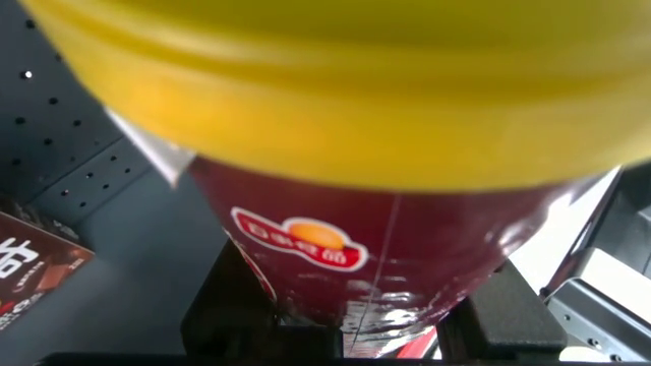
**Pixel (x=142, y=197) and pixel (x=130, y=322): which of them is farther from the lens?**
Pixel (x=142, y=197)

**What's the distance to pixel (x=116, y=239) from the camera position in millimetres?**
315 mm

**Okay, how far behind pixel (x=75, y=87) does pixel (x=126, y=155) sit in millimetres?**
64 mm

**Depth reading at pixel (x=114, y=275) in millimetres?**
300 mm

